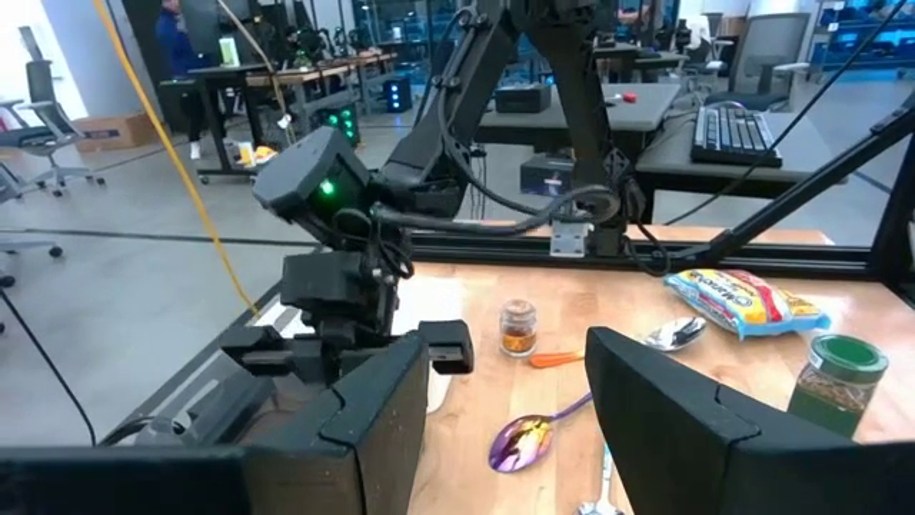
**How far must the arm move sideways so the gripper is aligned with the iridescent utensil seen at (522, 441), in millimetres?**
right by 43

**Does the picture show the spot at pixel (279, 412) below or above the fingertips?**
below

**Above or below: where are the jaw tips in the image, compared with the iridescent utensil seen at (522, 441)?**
above

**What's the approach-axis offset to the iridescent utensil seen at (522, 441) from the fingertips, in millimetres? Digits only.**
232

